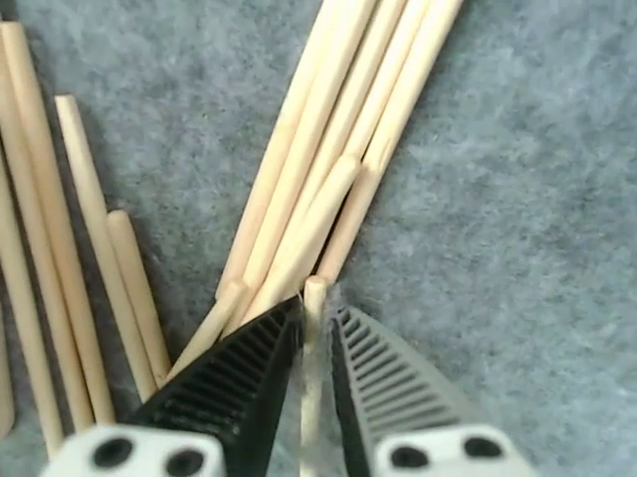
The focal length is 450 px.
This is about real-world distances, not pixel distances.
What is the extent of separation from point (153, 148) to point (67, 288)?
48 millimetres

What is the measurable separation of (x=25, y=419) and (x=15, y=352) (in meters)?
0.03

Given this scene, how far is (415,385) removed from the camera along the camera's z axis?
0.305 ft

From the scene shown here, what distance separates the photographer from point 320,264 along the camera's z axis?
118 millimetres

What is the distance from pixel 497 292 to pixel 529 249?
1.4 centimetres

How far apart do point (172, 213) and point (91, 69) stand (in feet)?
0.12

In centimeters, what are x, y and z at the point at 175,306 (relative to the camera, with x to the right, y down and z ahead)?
(-4.1, 1.9, 12.8)

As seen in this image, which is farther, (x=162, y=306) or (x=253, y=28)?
(x=162, y=306)

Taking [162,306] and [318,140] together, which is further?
[162,306]

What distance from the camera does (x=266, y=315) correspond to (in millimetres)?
113

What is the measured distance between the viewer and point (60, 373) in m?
0.14

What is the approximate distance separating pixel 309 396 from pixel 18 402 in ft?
0.33

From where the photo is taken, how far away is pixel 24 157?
4.30 inches

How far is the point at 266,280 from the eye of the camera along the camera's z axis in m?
0.12

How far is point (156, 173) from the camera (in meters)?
0.11

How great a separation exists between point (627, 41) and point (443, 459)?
3.61 inches

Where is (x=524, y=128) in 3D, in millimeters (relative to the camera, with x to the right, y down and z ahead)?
(46, -25, 102)

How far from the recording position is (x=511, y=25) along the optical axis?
9.4 centimetres

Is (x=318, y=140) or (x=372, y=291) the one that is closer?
(x=318, y=140)

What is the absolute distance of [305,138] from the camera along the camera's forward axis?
10.0cm

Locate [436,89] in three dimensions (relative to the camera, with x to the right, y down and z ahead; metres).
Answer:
(0.026, -0.033, 0.100)
